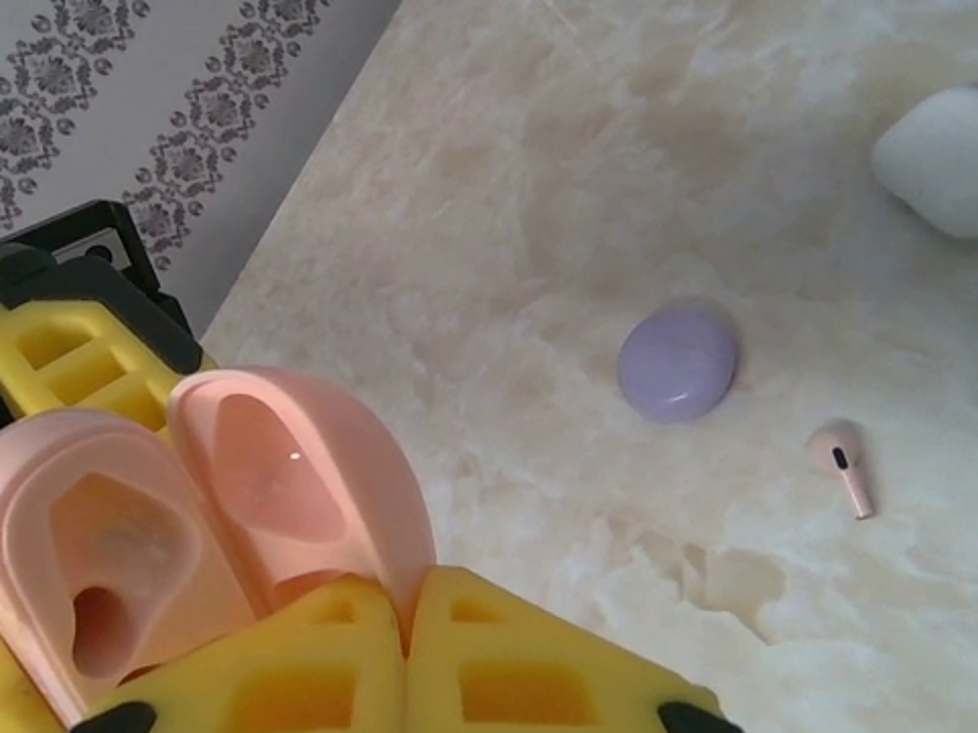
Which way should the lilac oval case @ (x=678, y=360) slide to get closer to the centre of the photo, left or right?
left
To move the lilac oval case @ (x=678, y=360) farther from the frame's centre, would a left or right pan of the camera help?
left
